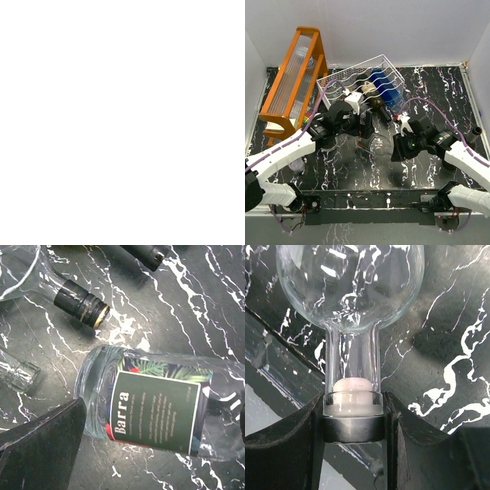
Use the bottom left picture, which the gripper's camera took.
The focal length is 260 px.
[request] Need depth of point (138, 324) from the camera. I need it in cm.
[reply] Approximately 32.6 centimetres.
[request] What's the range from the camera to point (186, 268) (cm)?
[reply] 34.3 centimetres or so.
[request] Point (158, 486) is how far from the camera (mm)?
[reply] I'd estimate 311 millimetres.
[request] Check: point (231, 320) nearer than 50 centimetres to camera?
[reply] Yes.
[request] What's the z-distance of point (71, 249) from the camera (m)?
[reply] It's about 0.321 metres away.
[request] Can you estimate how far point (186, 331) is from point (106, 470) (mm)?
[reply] 196 millimetres
